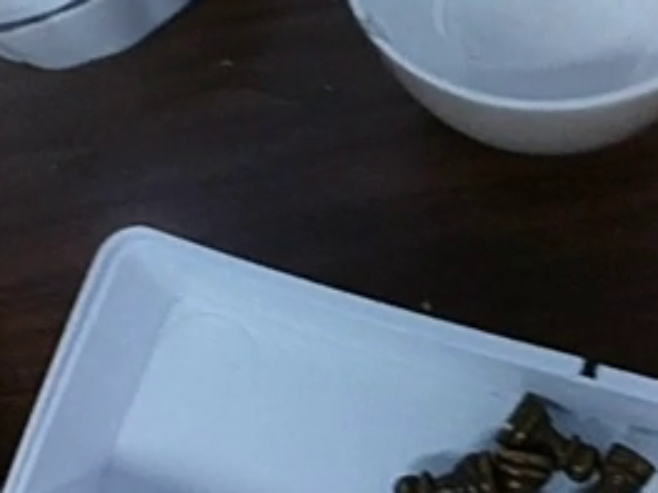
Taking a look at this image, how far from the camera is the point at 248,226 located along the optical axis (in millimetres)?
277

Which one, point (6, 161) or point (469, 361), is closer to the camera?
point (469, 361)

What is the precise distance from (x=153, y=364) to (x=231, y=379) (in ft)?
0.086

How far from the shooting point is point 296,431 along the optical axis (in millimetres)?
242

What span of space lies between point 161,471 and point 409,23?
154 mm

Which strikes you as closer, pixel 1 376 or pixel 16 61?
pixel 1 376

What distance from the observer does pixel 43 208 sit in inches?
11.79

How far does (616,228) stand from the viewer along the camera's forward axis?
0.247 m

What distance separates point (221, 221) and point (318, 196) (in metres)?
0.034

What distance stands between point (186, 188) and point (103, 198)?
32 mm

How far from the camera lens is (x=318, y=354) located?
0.248 metres

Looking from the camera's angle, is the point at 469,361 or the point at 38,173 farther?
the point at 38,173

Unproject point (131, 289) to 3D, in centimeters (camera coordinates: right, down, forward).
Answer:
(-5.8, 1.3, 24.3)

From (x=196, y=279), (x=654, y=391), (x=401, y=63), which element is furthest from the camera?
(x=196, y=279)

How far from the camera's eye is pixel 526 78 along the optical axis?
0.265 metres

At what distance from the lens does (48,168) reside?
307mm

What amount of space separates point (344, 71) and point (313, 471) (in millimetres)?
137

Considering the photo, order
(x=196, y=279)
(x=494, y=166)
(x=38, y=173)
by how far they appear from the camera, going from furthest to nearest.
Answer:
(x=38, y=173), (x=494, y=166), (x=196, y=279)

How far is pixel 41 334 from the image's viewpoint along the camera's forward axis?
280mm

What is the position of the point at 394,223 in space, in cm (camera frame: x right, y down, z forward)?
(2.0, -0.7, 26.5)

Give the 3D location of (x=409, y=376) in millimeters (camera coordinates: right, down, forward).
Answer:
(22, 37, 239)

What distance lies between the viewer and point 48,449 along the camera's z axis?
222 millimetres

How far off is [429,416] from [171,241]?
86mm
